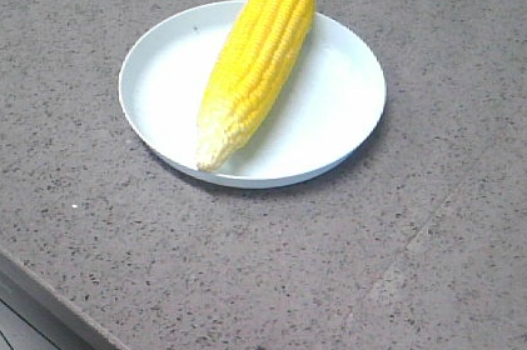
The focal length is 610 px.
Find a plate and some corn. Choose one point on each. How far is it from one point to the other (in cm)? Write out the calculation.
Plate: pixel (328, 109), depth ≈ 43.6 cm
Corn: pixel (260, 49), depth ≈ 40.4 cm
Offset across the image ≈ 5.8 cm
Depth offset = 43.6 − 40.4 = 3.2 cm
Distance = √(offset across the image² + depth offset²) = √(5.8² + 3.2²) = 6.6 cm
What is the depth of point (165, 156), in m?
0.390
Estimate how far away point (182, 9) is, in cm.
50.6
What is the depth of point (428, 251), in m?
0.373
